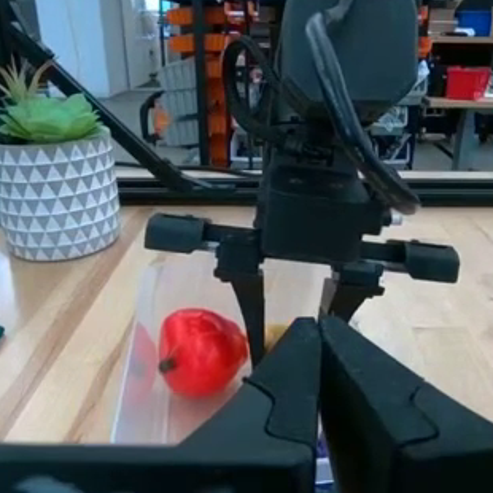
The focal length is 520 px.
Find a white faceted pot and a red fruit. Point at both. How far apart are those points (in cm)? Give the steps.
White faceted pot: at (56, 180), depth ≈ 52.9 cm
Red fruit: at (204, 344), depth ≈ 33.9 cm
Gap in the image plane ≈ 22.0 cm
Depth gap = 52.9 - 33.9 = 19.0 cm
Total distance = √(gap in the image plane² + depth gap²) = √(22.0² + 19.0²) = 29.1 cm
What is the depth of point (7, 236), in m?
0.569
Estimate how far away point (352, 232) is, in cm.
25.1
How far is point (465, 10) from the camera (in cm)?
365.3
